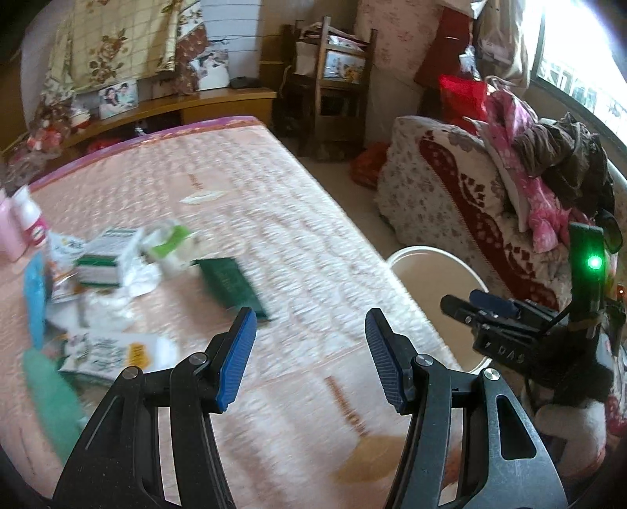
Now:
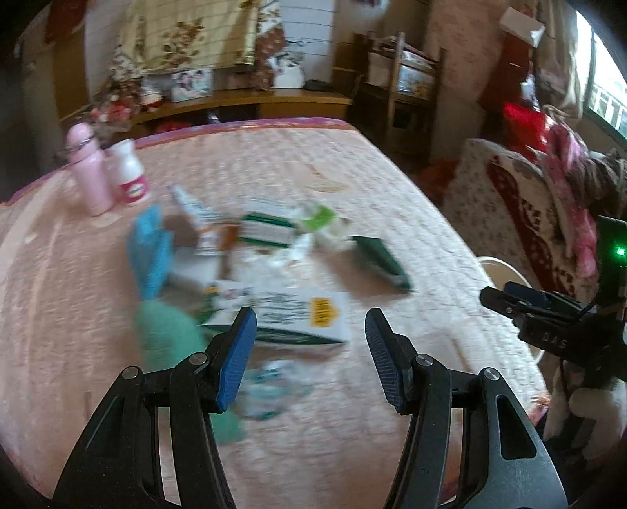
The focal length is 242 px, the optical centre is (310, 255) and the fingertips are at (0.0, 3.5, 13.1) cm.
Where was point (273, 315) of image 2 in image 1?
[99, 363]
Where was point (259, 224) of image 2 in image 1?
[88, 267]
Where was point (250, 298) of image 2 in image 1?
[86, 345]
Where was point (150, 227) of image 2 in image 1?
[34, 275]
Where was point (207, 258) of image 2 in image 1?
[67, 304]
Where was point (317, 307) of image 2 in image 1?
[133, 354]
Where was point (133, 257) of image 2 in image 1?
[26, 305]
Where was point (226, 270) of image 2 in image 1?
[82, 314]
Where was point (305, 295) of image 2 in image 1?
[125, 340]
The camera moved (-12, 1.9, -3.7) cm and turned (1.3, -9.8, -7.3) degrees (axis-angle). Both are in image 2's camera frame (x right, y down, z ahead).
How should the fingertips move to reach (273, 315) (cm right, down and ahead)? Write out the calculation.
Same point in image 1: (99, 363)
Lens distortion: too large to triangulate
Depth by eye ~ 18.0 cm
Right of the camera = (x - centre x) * depth / focal length = (273 - 310) * 18.0 / 242 = -2.8 cm
Down from the camera = (y - centre y) * depth / focal length = (315 - 255) * 18.0 / 242 = 4.5 cm
From the fingertips = (right, down, depth) - fingertips = (-2.8, 4.5, 18.0) - (0.0, 3.5, 13.1) = (-2.8, 1.0, 4.9) cm
Between the fingers? no
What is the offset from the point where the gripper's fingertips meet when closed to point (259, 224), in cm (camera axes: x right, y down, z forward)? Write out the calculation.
Same point in image 1: (88, 267)
Lens distortion: too large to triangulate
Depth by eye ~ 21.1 cm
Right of the camera ~ -4.6 cm
Down from the camera ~ -2.8 cm
From the fingertips = (right, down, depth) - fingertips = (-4.6, -2.8, 21.1) - (0.0, 3.5, 13.1) = (-4.6, -6.3, 8.0) cm
Between the fingers? no
